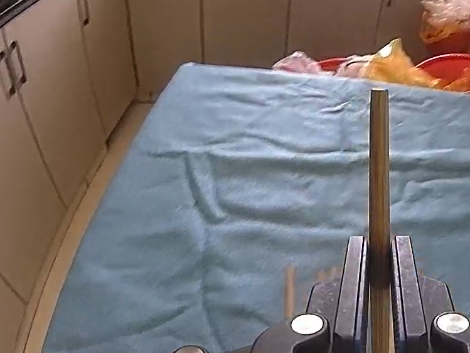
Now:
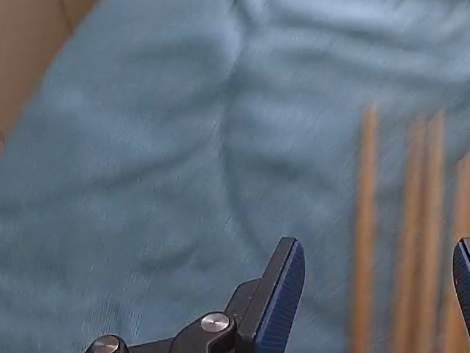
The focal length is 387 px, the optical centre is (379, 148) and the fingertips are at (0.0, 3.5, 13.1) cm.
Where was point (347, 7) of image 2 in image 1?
[271, 194]
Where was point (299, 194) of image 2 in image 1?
[253, 325]
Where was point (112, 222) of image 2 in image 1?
[145, 349]
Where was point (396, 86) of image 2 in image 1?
[308, 250]
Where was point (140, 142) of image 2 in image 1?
[154, 302]
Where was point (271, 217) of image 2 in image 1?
[238, 340]
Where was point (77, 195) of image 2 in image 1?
[118, 335]
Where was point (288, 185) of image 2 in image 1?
[246, 321]
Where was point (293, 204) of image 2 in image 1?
[249, 332]
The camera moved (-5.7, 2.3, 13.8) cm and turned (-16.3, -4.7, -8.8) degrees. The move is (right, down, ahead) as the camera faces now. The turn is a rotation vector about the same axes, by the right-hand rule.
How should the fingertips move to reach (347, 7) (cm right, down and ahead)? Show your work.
In image 1: (271, 194)
Lens distortion: too large to triangulate
Depth by eye ≈ 27.9 cm
Right of the camera ≈ -2.4 cm
Down from the camera ≈ -10.6 cm
Offset = (right, down, depth) − fingertips = (-2.4, -10.6, 27.9) − (0.0, 3.5, 13.1) = (-2.4, -14.1, 14.8) cm
Would closing now pinch that exact spot? no
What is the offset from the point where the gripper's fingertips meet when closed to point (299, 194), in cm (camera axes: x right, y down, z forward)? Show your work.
In image 1: (253, 325)
Lens distortion: too large to triangulate
Depth by eye ≈ 19.2 cm
Right of the camera = (x − centre x) × depth / focal length = (299 − 379) × 19.2 / 387 = -4.0 cm
Down from the camera = (y − centre y) × depth / focal length = (194 − 148) × 19.2 / 387 = 2.3 cm
Offset = (right, down, depth) − fingertips = (-4.0, 2.3, 19.2) − (0.0, 3.5, 13.1) = (-4.0, -1.2, 6.1) cm
Would closing now pinch that exact spot? no
